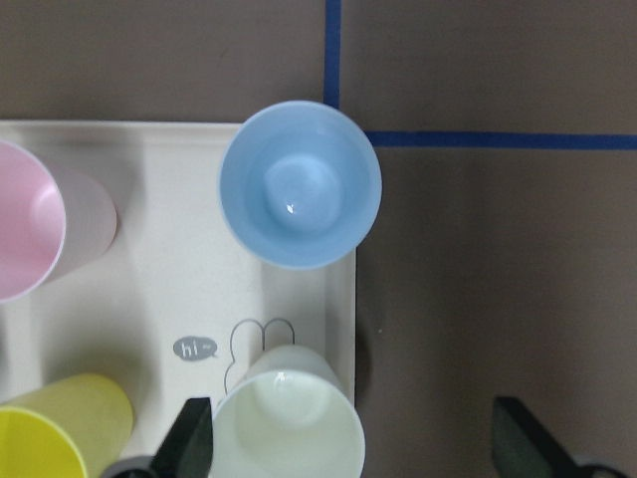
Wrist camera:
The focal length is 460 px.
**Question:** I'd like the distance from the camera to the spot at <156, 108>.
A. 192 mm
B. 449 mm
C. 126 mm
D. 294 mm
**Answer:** D. 294 mm

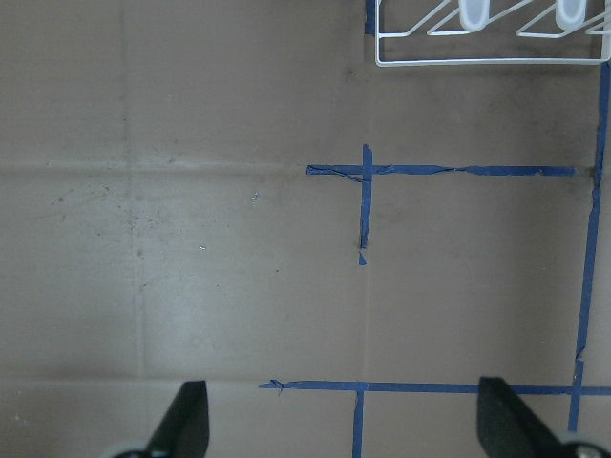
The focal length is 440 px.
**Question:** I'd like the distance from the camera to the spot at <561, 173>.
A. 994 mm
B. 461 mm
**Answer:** B. 461 mm

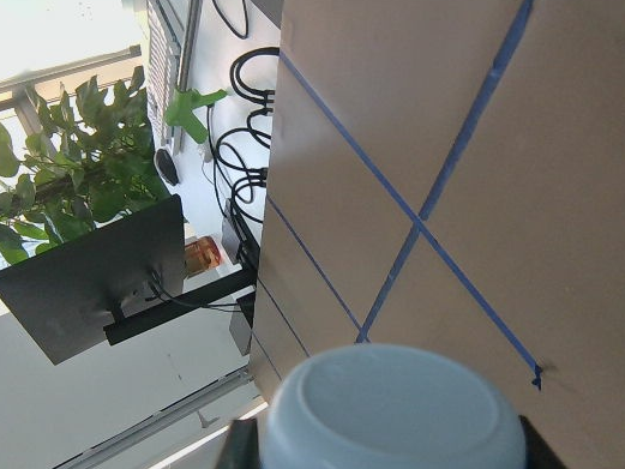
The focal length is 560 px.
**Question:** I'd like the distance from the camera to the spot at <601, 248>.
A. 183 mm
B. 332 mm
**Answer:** B. 332 mm

